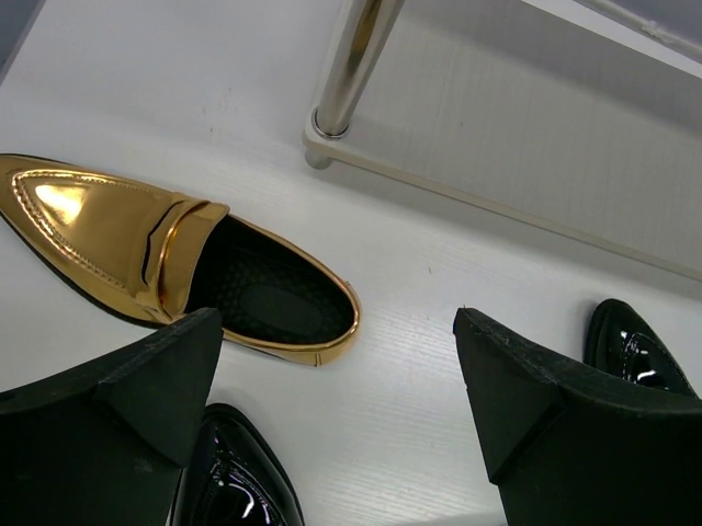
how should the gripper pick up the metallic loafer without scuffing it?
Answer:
grip it gently by the sides near the heel opening and avoid scraping the shiny finish.
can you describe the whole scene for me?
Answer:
a shiny gold loafer with a pointed toe lies on a white surface, with parts of glossy black shoes showing near the bottom and right. a pale shelf or rack with a shiny metal post stands at the top. two dark gripper fingers reach in from the lower corners.
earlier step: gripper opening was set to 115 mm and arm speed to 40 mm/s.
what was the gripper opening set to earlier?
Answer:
the gripper opening was set to 115 mm.
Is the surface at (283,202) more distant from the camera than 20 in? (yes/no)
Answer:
No
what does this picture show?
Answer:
it's a gripper's view of a gold loafer and parts of black shoes on a white surface beside a pale rack with a metal post.
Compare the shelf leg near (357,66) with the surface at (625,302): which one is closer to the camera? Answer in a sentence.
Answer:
Of the surface at (625,302) and the shelf leg near (357,66), the one nearer the lens is the shelf leg near (357,66).
